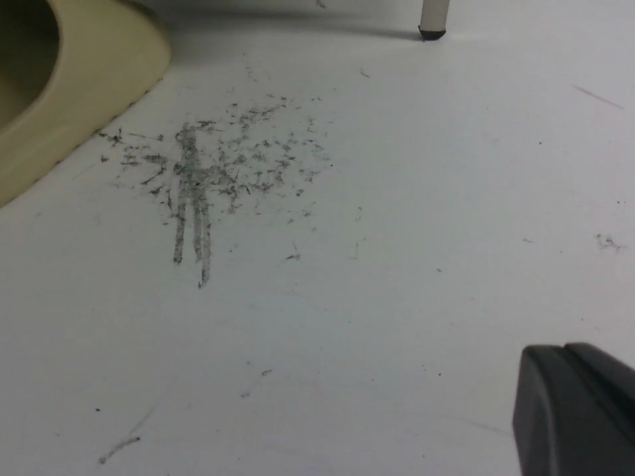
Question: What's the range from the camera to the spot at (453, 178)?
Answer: 36.1 cm

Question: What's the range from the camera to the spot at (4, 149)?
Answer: 33.7 cm

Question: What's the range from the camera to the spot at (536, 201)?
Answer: 34.5 cm

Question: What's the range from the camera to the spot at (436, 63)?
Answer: 46.6 cm

